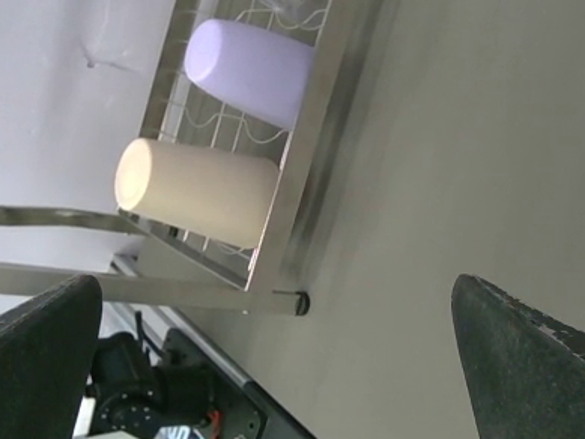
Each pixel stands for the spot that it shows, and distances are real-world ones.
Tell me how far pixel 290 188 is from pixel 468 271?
161 mm

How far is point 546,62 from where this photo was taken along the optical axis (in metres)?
0.419

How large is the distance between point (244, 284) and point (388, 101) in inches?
8.15

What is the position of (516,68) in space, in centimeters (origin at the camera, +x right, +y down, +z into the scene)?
(16.7, -11.3, 43.6)

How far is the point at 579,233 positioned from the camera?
38.5 centimetres

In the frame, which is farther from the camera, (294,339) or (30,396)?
(294,339)

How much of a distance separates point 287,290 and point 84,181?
0.387 m

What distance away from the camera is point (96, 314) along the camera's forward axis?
146mm

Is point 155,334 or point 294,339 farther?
point 155,334

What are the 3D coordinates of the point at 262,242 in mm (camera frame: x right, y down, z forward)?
(-26, 20, 504)

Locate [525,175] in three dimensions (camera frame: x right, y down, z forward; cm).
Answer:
(16.6, -3.2, 41.9)

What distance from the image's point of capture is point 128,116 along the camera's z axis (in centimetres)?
82.5

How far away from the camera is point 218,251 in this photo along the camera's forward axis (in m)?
0.674

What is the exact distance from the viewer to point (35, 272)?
39.3cm

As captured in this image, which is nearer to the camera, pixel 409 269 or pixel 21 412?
pixel 21 412

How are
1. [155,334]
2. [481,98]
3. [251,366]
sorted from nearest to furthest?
[481,98] < [251,366] < [155,334]

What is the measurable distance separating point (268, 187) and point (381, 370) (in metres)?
0.181

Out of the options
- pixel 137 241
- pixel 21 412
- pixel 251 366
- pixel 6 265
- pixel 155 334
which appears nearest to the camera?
pixel 21 412

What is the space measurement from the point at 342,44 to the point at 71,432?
1.404 ft

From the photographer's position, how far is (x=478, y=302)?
0.130 meters

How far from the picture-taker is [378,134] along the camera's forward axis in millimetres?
528

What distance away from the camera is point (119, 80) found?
0.801m

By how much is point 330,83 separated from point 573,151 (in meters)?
0.204
